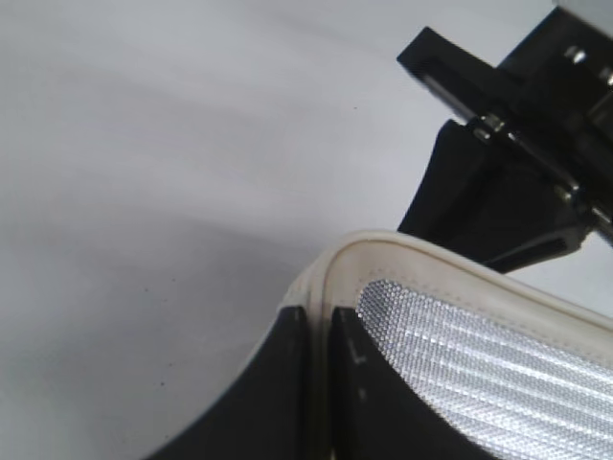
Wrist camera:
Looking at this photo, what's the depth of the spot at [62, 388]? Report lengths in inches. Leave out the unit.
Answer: 9.2
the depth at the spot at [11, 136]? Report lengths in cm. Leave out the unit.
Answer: 27.4
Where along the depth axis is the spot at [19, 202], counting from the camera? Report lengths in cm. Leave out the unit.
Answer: 26.1
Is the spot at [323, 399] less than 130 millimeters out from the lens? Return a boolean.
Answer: True
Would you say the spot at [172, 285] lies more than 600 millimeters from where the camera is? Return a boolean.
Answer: False
